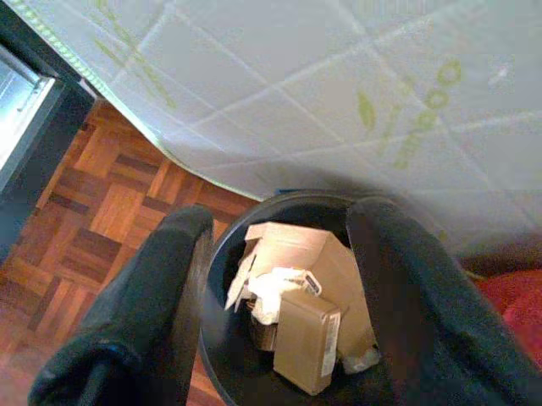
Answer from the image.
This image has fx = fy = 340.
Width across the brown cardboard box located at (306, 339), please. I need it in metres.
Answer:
~0.086 meters.
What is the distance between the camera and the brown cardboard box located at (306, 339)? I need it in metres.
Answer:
~0.482 meters.
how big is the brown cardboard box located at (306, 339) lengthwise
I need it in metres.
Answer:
~0.127 meters.
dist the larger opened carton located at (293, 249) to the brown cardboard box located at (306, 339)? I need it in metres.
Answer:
~0.126 meters.
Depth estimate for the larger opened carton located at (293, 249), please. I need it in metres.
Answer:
~0.493 meters.
